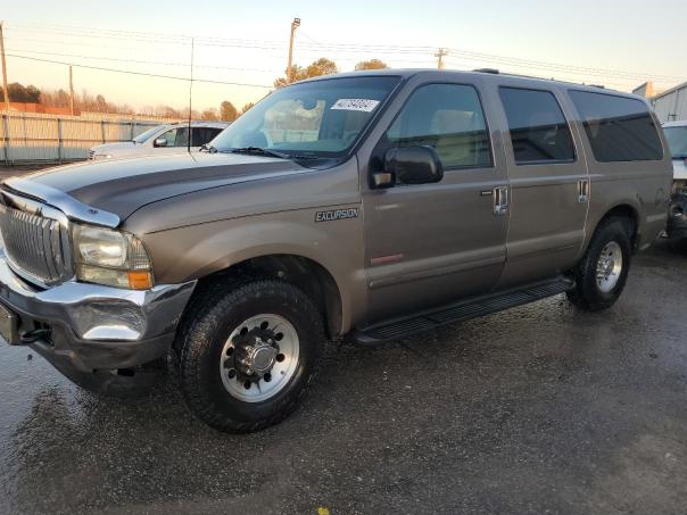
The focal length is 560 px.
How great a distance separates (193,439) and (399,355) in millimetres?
1728

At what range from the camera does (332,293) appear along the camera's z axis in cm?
323

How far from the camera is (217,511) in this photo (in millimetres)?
2403

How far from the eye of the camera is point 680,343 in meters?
4.61

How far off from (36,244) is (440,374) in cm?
258

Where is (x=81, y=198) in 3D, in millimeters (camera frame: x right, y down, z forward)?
(-1216, -274, 2594)

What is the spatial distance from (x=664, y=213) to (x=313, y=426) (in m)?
4.46

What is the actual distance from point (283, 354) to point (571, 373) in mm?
2117

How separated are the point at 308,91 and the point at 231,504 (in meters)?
2.80

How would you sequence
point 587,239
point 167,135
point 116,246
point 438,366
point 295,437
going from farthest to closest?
point 167,135 > point 587,239 > point 438,366 > point 295,437 > point 116,246

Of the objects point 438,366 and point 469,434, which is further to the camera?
point 438,366

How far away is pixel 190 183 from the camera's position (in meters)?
2.76

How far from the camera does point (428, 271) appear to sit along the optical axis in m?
3.60

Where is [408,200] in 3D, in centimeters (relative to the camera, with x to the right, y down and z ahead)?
(39, -34, 336)

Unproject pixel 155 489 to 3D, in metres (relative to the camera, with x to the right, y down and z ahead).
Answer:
(-0.85, 1.04, 2.52)

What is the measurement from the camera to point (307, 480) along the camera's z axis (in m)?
2.65

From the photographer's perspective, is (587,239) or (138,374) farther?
(587,239)

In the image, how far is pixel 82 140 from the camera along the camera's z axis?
1012 inches

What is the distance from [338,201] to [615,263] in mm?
3463

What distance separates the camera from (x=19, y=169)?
2096cm

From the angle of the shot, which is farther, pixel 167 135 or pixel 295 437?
pixel 167 135

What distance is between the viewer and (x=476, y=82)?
3.92 metres

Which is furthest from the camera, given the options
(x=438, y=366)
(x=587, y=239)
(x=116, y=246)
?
(x=587, y=239)
